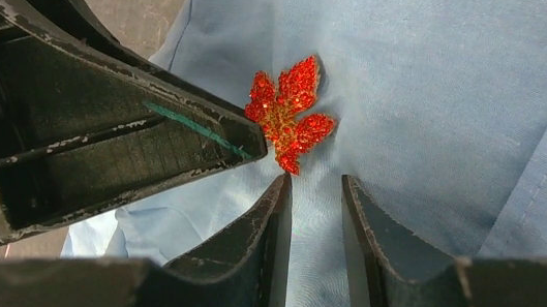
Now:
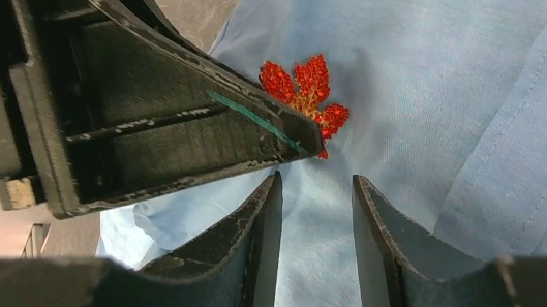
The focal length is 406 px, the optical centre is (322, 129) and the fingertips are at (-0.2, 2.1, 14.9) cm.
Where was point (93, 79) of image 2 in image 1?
[18, 97]
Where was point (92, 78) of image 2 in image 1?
[16, 96]
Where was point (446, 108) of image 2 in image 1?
[467, 121]
